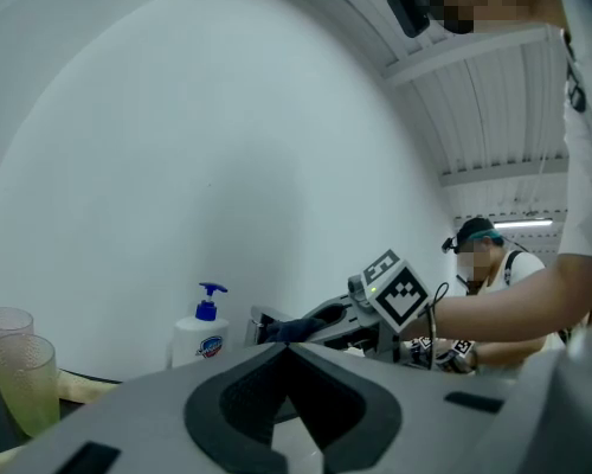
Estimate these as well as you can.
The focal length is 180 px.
**For point (309, 183) and point (362, 158), whose distance to the camera is larger?**
Point (362, 158) is further away.

**how far away is point (280, 264) from the camera in this shot
(in millimeters)**
I'd say 393 millimeters.

**what's the real distance point (165, 187) to point (362, 158)
(in millimeters)**
Best guess: 686 millimeters.

**Which is farther out, point (136, 363) or point (205, 98)?**
point (205, 98)

**Range to point (428, 130), in millimeters?**
Close to 1598 millimeters.

